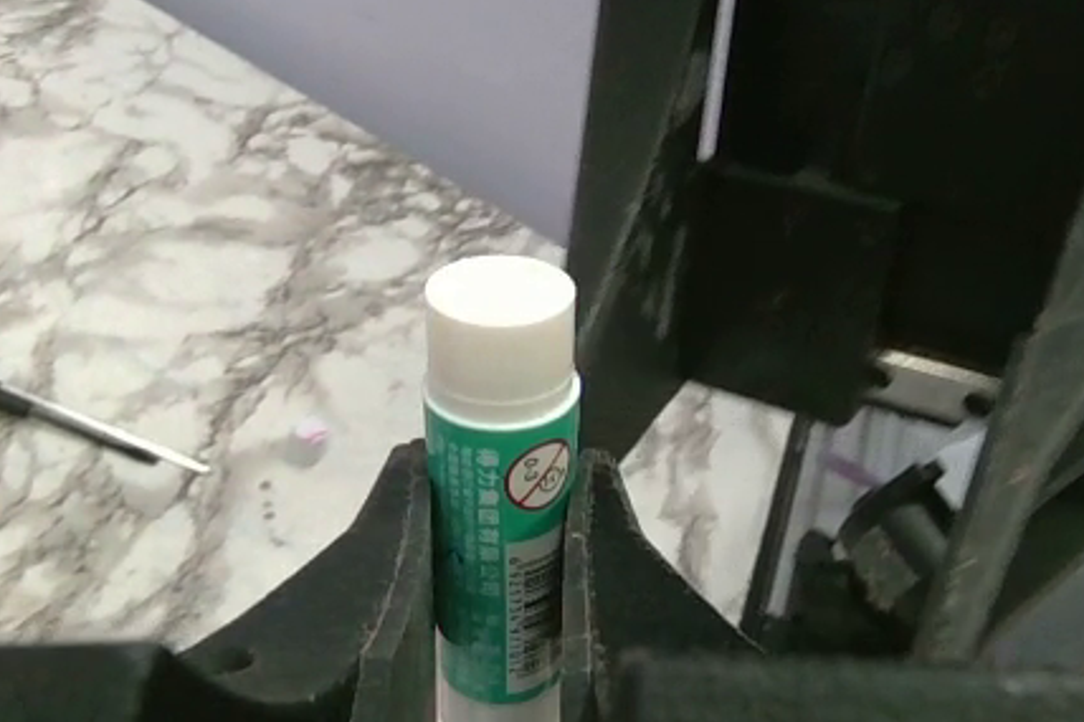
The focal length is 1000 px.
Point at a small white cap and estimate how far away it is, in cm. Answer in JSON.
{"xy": [495, 310], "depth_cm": 11.2}
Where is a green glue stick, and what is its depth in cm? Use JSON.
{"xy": [502, 381], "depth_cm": 11.2}
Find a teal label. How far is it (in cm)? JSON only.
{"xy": [502, 482], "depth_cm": 11.9}
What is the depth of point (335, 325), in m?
0.653
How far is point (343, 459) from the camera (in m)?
0.571
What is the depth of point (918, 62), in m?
0.172
